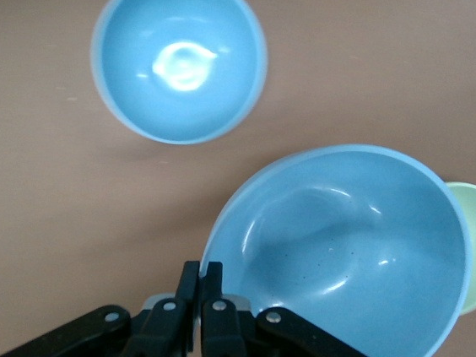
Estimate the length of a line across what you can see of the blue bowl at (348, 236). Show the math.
Actual span ≈ 12.2 cm
Opposite edges: (231, 197), (468, 285)
Span in pixels = √((468 - 231)² + (285 - 197)²) = 253 px
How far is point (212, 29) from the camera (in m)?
0.296
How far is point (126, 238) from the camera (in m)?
0.335
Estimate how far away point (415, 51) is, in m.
0.329
